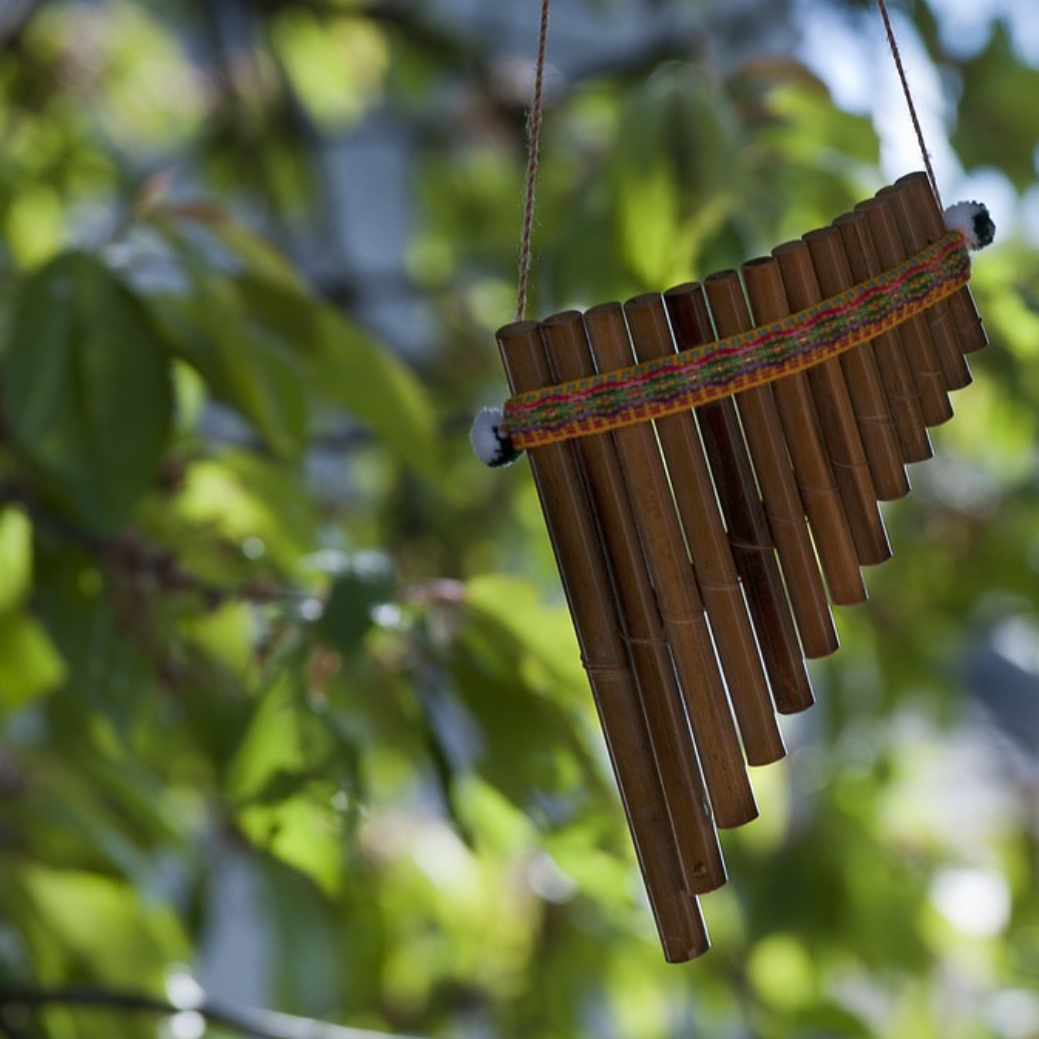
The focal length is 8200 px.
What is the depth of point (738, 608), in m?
2.355
